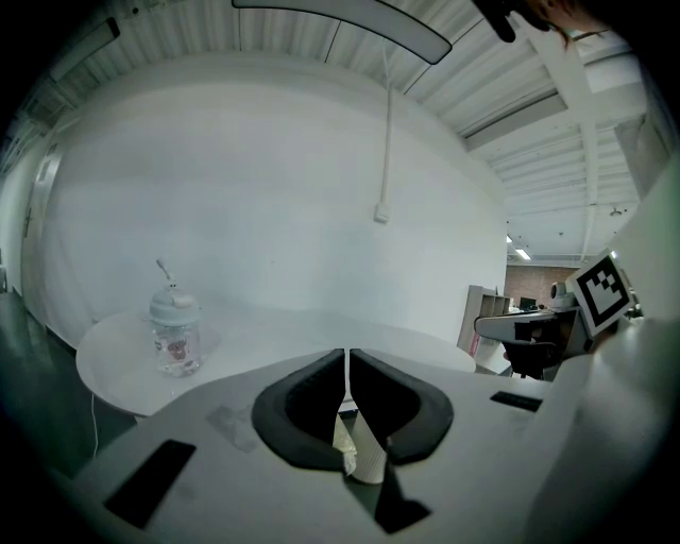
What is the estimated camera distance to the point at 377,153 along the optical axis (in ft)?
2.772

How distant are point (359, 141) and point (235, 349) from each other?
113.5cm

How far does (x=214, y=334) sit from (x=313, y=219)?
0.615m

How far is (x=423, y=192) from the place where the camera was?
0.966 metres

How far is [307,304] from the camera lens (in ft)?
2.473

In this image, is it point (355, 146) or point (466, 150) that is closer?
point (355, 146)

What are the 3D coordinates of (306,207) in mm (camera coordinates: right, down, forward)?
(-176, -306, 732)

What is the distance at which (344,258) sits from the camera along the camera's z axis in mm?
805

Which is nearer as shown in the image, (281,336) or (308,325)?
(281,336)

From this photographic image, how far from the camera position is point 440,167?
1031 mm

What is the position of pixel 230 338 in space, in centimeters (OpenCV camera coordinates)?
(-30.8, 18.3, 36.6)

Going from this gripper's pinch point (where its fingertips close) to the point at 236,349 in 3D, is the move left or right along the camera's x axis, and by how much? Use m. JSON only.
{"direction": "left", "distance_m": 0.270}

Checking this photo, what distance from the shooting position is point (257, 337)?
0.418 m

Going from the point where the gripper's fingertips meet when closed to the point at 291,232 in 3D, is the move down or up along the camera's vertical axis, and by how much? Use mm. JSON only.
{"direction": "up", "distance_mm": 235}

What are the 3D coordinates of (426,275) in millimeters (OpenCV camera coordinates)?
(550, 30, 993)

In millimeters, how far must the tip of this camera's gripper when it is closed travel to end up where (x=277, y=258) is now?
675

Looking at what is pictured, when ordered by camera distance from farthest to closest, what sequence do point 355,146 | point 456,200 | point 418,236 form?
point 456,200 → point 418,236 → point 355,146

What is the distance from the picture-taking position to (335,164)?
0.765m

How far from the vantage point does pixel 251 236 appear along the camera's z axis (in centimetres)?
65.8

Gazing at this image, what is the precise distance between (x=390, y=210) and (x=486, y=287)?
4.407 ft

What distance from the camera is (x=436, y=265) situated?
3.346ft

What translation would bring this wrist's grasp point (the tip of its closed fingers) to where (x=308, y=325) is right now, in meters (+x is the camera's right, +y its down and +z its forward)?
(-0.144, 0.161, 0.495)

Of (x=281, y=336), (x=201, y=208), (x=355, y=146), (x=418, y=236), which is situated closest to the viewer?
(x=281, y=336)

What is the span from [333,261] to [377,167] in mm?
629

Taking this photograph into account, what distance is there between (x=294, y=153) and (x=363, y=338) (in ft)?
3.025

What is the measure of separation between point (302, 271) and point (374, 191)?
59.1cm

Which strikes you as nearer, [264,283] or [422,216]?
[264,283]
